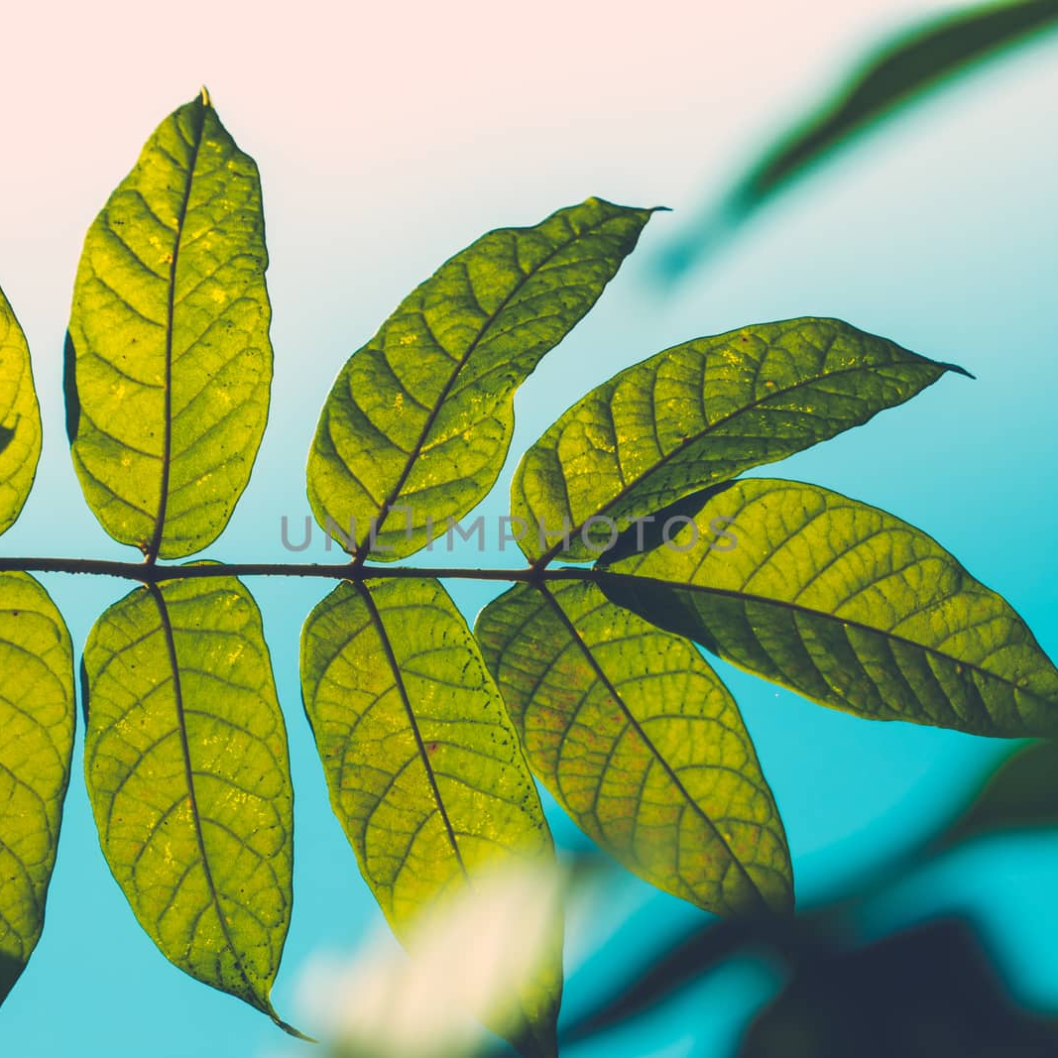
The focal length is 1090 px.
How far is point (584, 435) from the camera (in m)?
0.167
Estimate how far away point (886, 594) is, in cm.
15.7
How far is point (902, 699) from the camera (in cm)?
15.4
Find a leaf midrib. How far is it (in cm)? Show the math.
Pixel: (172, 333)
Endpoints: (153, 557), (200, 105)
Size in pixels = sqrt((200 - 153)**2 + (557 - 105)**2) = 454 px
Actual size ~ 6.5 cm
Distance = focal length * actual size / size in pixels = 1090 * 6.5 / 454 = 15.6 cm
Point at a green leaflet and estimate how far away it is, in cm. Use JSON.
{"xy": [849, 613], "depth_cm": 15.9}
